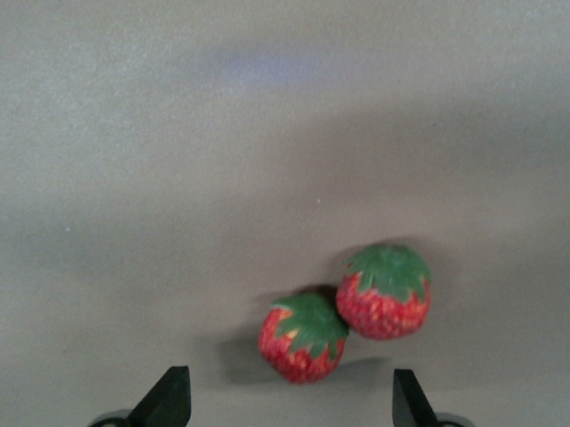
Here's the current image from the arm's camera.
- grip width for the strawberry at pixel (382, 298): 31 millimetres
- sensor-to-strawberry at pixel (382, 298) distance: 125 millimetres
